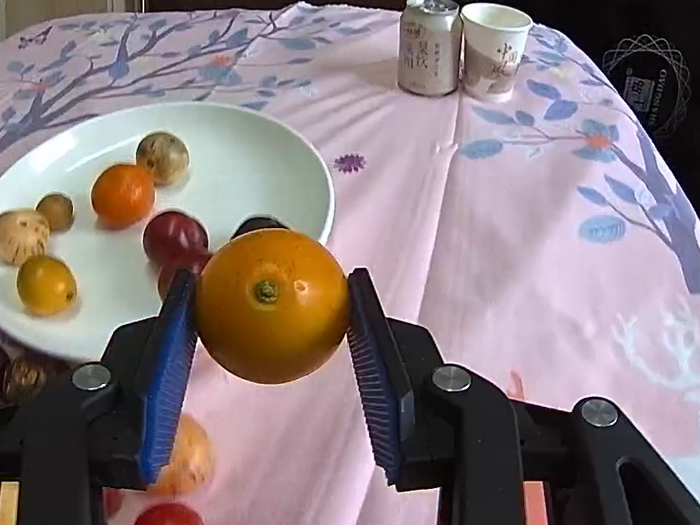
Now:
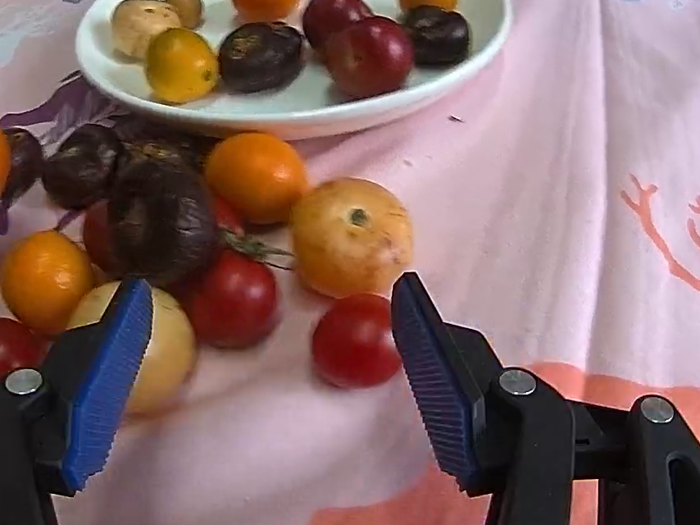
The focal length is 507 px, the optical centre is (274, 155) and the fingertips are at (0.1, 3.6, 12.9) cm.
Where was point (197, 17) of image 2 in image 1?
[66, 219]
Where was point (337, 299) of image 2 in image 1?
[152, 501]
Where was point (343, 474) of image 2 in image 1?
out of view
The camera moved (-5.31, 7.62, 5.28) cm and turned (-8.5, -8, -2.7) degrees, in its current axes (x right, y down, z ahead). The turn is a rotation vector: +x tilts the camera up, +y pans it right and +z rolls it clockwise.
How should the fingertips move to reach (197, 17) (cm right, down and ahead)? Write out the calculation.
Match in image 1: (66, 219)
Lens distortion: too large to triangulate
Depth by eye ≈ 31.1 cm
Right of the camera ≈ -4.9 cm
Down from the camera ≈ -8.7 cm
Offset = (right, down, depth) - fingertips = (-4.9, -8.7, 31.1) - (0.1, 3.6, 12.9) = (-5.0, -12.3, 18.2) cm
Is that point where the fingertips would close? no
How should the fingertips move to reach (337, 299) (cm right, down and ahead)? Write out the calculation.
Match in image 1: (152, 501)
Lens distortion: too large to triangulate
Depth by eye ≈ 16.0 cm
Right of the camera ≈ 2.1 cm
Down from the camera ≈ 4.7 cm
Offset = (right, down, depth) - fingertips = (2.1, 4.7, 16.0) - (0.1, 3.6, 12.9) = (2.0, 1.1, 3.1) cm
Is that point where the fingertips would close? no
